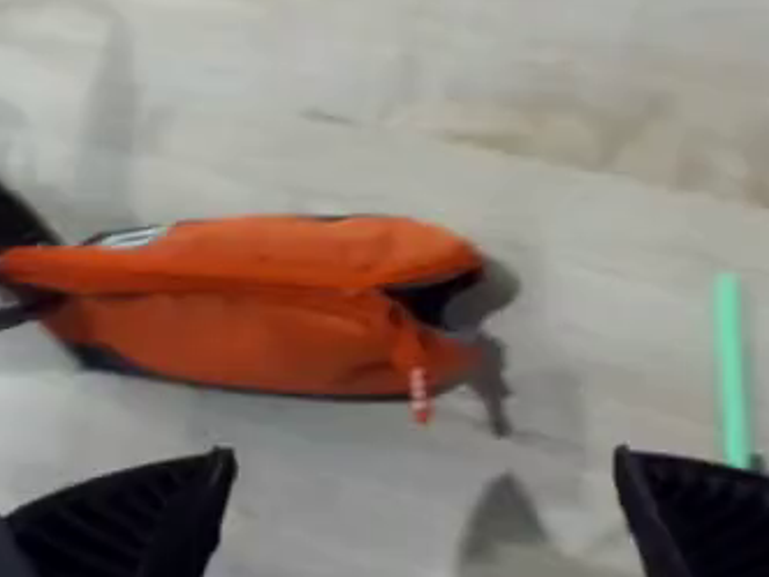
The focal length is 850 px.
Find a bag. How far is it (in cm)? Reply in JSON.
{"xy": [272, 302], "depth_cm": 34.9}
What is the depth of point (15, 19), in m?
0.511
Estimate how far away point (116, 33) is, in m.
0.491
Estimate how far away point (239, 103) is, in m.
0.464
